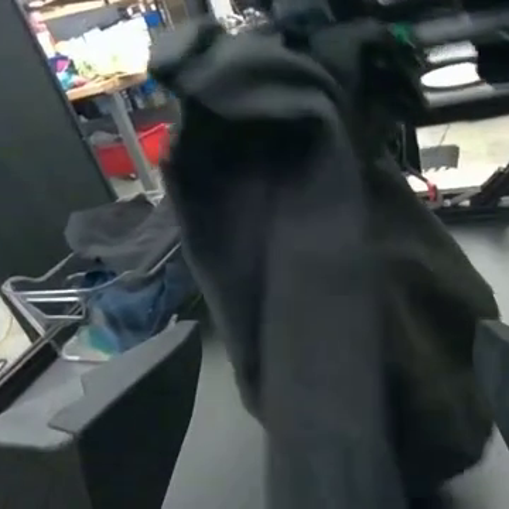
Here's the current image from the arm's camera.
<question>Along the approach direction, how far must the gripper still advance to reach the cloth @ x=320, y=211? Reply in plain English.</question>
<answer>Measured along the approach axis, the fingertips are short of the cloth @ x=320, y=211 by 6.1 centimetres.</answer>
